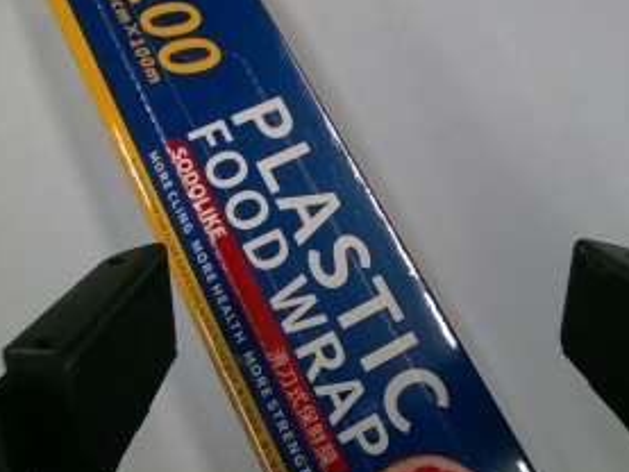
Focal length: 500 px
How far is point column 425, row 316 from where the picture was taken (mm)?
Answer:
About 113 millimeters
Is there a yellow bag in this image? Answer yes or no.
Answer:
No
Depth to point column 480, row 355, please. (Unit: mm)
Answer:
About 167 millimeters
